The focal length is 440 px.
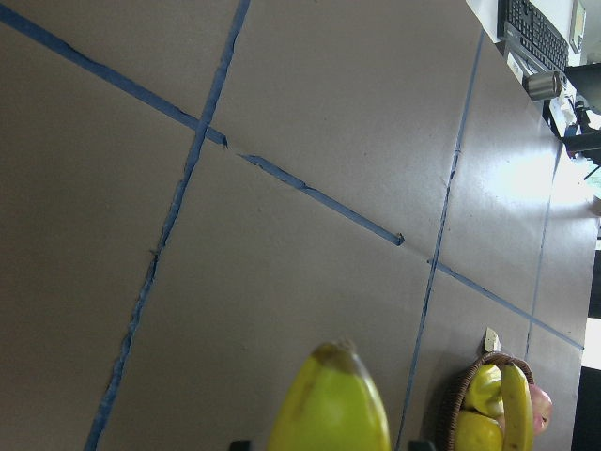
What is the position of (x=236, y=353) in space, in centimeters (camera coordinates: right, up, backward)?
(-5.8, -11.2, -38.8)

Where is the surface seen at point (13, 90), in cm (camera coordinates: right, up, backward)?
(-17.9, 8.5, -27.0)

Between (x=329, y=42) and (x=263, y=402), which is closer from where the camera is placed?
(x=263, y=402)

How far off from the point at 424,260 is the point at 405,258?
4.7 cm

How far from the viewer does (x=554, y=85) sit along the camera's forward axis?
0.902 m

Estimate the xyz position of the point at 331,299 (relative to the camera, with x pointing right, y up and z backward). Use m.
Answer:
(0.032, -0.077, -0.470)

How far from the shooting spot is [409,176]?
56.9 cm

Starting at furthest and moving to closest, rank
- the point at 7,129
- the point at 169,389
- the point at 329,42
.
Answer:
the point at 329,42 → the point at 169,389 → the point at 7,129

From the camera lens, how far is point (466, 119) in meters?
0.669

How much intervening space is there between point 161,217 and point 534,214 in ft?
2.576

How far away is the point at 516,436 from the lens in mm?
571

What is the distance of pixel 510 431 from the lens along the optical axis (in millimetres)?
577

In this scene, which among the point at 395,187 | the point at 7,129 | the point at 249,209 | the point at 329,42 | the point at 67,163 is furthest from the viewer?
the point at 395,187

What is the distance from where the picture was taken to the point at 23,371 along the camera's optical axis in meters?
0.276

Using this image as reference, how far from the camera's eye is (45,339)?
0.936 ft

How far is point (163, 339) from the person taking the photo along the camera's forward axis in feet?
1.120

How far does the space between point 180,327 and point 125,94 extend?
0.600 feet

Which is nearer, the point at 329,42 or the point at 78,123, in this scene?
the point at 78,123

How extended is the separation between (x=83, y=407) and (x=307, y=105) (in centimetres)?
32.6

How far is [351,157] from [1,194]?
1.093 feet

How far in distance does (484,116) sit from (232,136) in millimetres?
495

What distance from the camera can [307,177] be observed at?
444mm

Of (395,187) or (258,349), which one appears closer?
(258,349)
